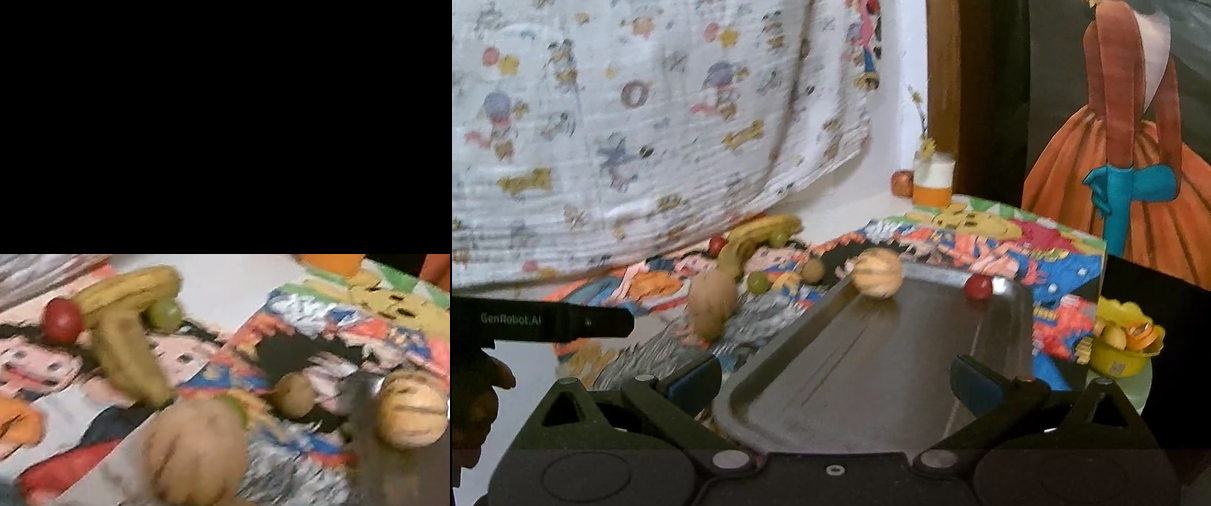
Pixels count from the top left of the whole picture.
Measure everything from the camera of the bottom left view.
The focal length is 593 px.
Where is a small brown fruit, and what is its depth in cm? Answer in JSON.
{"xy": [295, 394], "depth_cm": 37.0}
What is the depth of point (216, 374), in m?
0.402
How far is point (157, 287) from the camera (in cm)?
43.9
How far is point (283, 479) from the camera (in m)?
0.315
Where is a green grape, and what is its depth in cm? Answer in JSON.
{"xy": [168, 315], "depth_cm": 43.5}
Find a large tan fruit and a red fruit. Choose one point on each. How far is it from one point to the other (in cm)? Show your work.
Large tan fruit: pixel (196, 452), depth ≈ 25.6 cm
Red fruit: pixel (62, 318), depth ≈ 37.3 cm
Difference in the image plane ≈ 11.5 cm
Depth difference = 37.3 - 25.6 = 11.7 cm
Distance = √(difference in the image plane² + depth difference²) = √(11.5² + 11.7²) = 16.4 cm
